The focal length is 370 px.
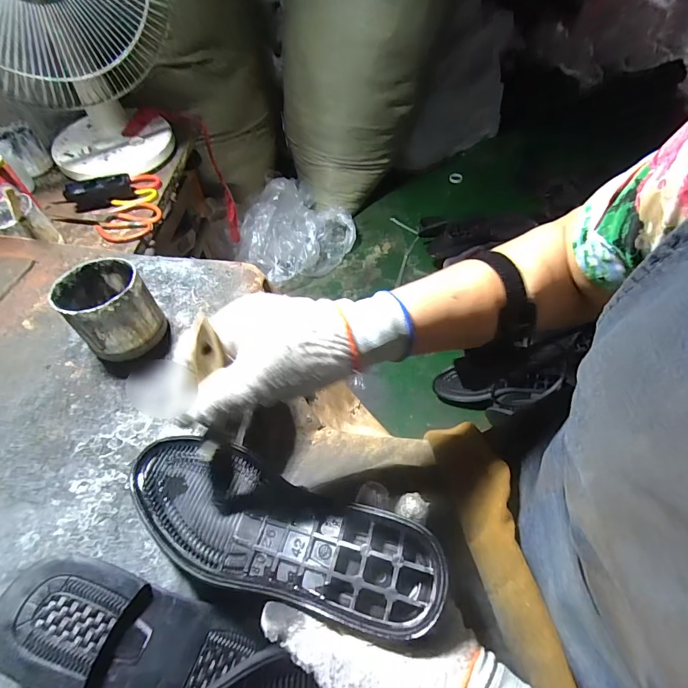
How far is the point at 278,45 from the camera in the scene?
1.667 metres

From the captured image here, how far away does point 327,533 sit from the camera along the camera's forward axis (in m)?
0.281

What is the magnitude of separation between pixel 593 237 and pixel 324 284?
107.8 centimetres

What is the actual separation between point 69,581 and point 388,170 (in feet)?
5.060

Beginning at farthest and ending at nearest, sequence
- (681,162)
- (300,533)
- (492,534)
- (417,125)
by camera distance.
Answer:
1. (417,125)
2. (492,534)
3. (300,533)
4. (681,162)

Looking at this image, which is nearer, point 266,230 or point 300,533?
point 300,533

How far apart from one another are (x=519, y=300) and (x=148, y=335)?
0.396 metres

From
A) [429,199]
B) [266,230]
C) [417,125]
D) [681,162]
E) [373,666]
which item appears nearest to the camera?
[681,162]

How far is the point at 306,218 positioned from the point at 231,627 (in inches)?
49.79

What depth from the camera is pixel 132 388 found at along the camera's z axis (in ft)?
1.388

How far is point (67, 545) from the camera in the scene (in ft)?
1.081

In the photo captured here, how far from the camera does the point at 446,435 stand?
403 millimetres

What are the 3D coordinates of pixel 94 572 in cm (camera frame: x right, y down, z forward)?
(-19.2, 17.5, 28.8)

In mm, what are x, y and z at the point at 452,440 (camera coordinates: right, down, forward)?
(115, 101, 395)

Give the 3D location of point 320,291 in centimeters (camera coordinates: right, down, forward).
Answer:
(-8.2, -18.4, 130.6)

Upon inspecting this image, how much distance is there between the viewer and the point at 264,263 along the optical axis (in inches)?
49.87

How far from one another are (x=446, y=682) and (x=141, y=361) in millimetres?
414

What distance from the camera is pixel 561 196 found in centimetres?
129.7

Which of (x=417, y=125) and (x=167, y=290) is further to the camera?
(x=417, y=125)

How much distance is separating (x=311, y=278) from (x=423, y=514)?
1.132 meters

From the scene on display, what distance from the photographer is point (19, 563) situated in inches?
12.76

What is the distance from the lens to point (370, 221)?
4.975 feet

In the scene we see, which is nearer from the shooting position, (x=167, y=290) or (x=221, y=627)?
(x=221, y=627)
